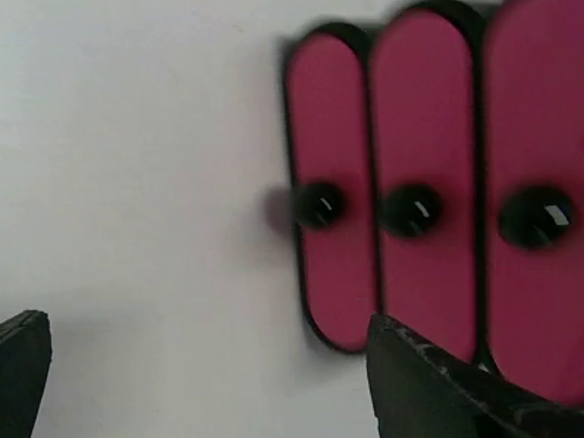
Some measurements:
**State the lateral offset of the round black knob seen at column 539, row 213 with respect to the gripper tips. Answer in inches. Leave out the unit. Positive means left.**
-5.3

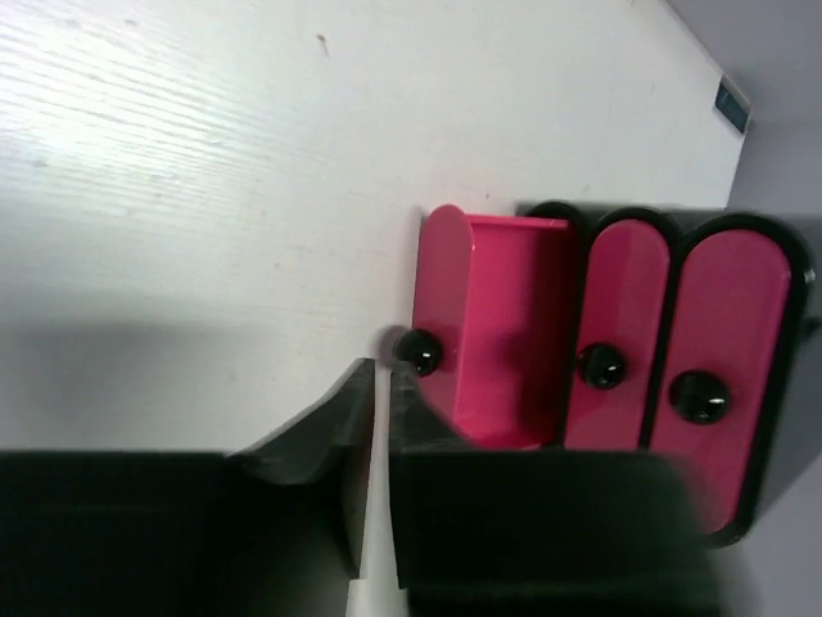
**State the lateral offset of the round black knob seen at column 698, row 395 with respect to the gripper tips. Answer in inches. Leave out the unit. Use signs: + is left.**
-6.7

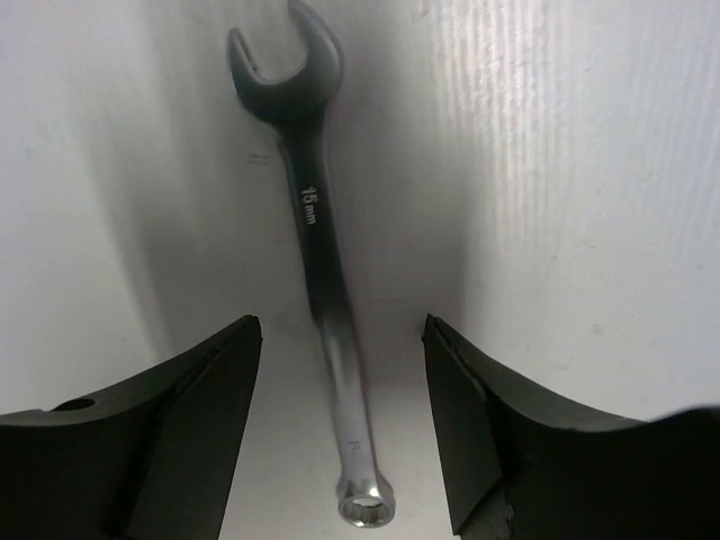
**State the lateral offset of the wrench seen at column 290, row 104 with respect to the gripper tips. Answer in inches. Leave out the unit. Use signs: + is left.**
0.5

